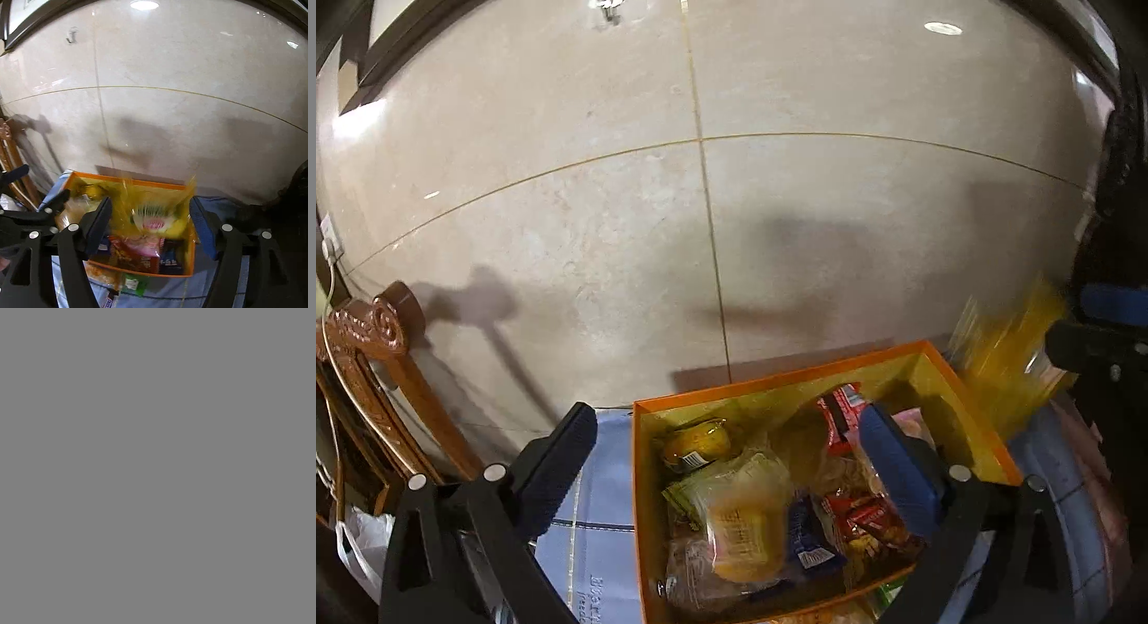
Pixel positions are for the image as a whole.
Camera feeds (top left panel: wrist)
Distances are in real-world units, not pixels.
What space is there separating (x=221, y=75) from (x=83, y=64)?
0.878ft

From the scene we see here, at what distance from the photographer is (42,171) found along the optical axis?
0.640m

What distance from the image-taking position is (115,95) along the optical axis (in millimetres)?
276

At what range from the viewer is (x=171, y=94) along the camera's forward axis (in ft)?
0.815

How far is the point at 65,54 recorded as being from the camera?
0.223m

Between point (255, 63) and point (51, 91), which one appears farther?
point (51, 91)

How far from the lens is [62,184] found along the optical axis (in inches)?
18.06

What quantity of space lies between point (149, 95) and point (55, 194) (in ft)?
1.521

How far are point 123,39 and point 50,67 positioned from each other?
213 mm

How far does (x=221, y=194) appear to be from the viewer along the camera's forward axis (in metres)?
0.389

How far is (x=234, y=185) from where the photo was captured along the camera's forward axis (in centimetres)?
35.4

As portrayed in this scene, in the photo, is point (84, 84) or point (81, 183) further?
point (81, 183)

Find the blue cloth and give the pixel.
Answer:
(169,291)

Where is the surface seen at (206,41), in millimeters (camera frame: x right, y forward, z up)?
(84, 170, 181)

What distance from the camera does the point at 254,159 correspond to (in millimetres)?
284

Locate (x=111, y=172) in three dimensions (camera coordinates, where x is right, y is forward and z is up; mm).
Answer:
(-134, 449, -58)

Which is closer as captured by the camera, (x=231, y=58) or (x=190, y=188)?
(x=231, y=58)

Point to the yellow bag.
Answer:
[158,213]

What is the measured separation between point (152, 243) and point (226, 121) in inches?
11.12
